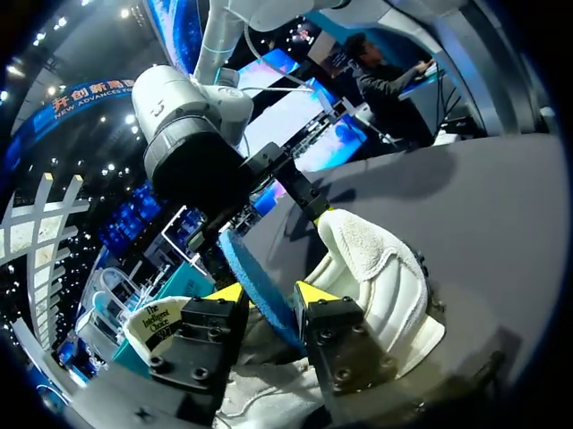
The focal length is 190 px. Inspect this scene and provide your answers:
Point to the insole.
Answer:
(255, 286)

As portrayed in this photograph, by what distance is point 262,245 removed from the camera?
0.582m

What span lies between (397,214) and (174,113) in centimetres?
30.3

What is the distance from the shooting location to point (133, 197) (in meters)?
3.645

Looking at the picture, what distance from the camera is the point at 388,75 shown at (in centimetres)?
88.0

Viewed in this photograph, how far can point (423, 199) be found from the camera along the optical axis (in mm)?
201

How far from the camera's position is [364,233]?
0.095 m

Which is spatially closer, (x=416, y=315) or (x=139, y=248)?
(x=416, y=315)

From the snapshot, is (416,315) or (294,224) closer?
(416,315)

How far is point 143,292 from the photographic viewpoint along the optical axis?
3.737m

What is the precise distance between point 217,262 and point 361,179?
1.175ft

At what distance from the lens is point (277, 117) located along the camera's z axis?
2.218 meters

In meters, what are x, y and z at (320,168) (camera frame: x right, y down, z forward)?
(0.507, -0.589, 2.364)

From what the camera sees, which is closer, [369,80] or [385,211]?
[385,211]

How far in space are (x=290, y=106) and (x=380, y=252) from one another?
8.398 ft

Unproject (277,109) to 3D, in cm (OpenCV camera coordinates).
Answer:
(-4.7, -135.7, 219.4)

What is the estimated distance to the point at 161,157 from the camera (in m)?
0.101

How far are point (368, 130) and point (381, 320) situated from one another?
9.236ft
